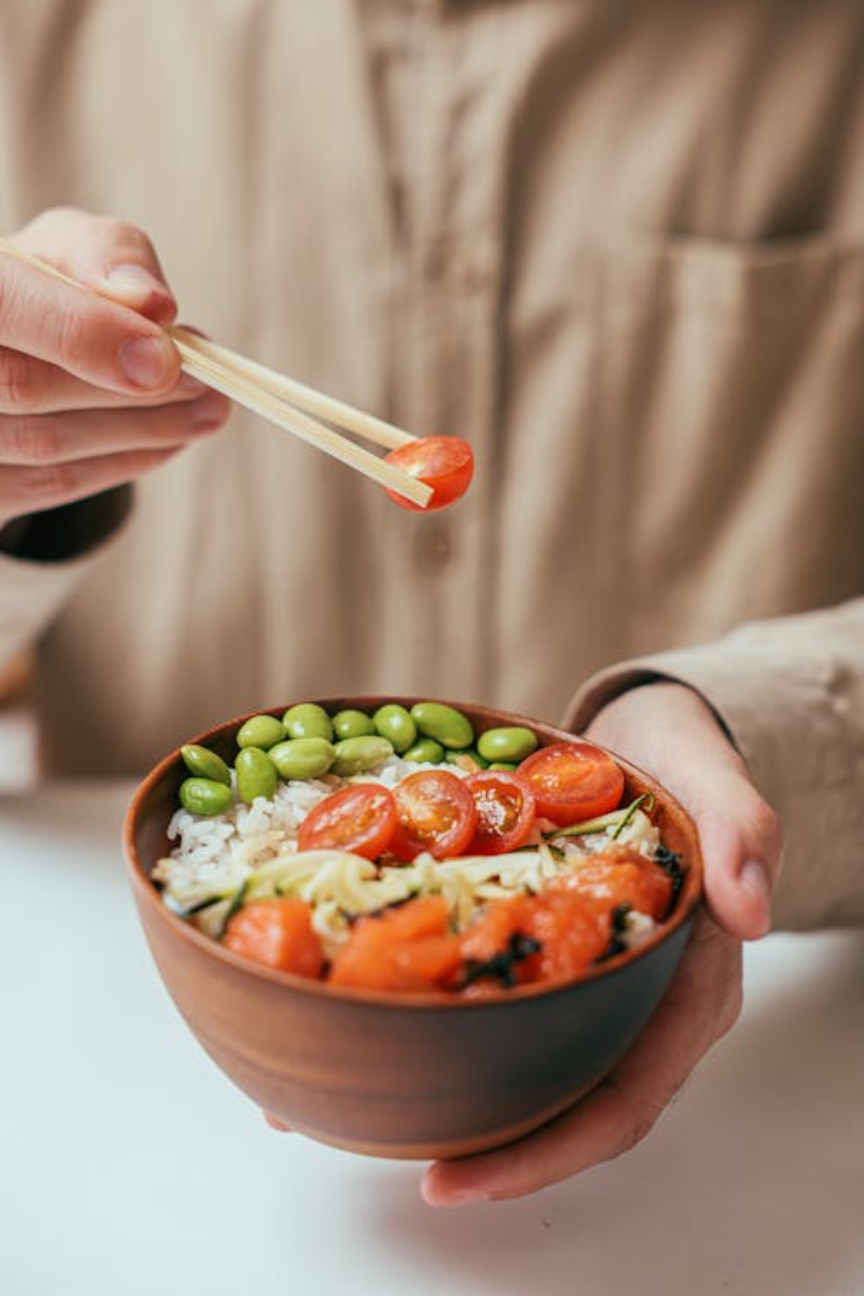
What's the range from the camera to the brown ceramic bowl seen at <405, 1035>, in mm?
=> It's about 461 mm away.
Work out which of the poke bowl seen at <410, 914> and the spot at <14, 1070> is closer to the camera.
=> The poke bowl seen at <410, 914> is closest.
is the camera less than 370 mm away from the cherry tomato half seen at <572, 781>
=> No
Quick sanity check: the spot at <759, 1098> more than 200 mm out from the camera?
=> Yes
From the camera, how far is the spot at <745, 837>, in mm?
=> About 532 mm from the camera.
